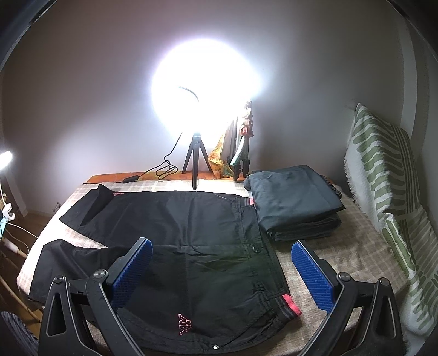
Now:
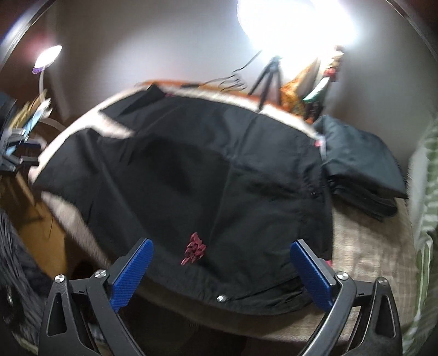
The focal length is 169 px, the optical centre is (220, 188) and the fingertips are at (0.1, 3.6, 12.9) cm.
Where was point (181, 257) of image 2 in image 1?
[178, 330]
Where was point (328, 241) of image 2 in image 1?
[281, 280]
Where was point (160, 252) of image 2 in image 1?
[162, 332]
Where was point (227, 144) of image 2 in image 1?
[177, 236]
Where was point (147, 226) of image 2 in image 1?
[144, 318]
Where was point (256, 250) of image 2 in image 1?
[225, 310]
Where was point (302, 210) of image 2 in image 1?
[251, 268]
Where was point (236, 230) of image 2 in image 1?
[206, 301]
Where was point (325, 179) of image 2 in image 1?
[263, 233]
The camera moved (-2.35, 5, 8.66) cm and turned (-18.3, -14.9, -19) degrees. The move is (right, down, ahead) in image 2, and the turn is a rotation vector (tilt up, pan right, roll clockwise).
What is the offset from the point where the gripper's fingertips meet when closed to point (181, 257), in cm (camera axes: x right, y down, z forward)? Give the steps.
In image 1: (178, 330)
Lens distortion: too large to triangulate
Depth ≈ 18.3 cm
Right of the camera ≈ -4.5 cm
Down from the camera ≈ 8.1 cm
Offset = (right, down, depth) − fingertips = (-4.5, 8.1, 18.3) − (0.1, 3.6, 12.9) = (-4.6, 4.5, 5.4) cm
Would closing now pinch that exact spot? no
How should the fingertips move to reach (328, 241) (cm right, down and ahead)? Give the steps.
In image 1: (281, 280)
Lens distortion: too large to triangulate
Depth ≈ 21.3 cm
Right of the camera ≈ 16.7 cm
Down from the camera ≈ 8.2 cm
Offset = (right, down, depth) − fingertips = (16.7, 8.2, 21.3) − (0.1, 3.6, 12.9) = (16.6, 4.6, 8.4) cm
Would closing now pinch that exact spot? no
